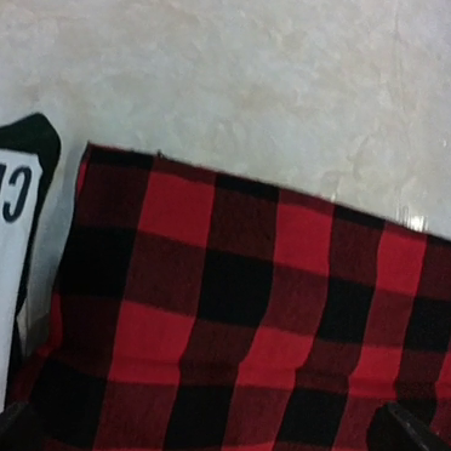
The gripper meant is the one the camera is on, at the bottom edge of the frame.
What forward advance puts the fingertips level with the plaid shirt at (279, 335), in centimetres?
12.0 cm.
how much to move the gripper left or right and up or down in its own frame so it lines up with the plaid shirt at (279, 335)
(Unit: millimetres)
43 mm to the right / 71 mm down.
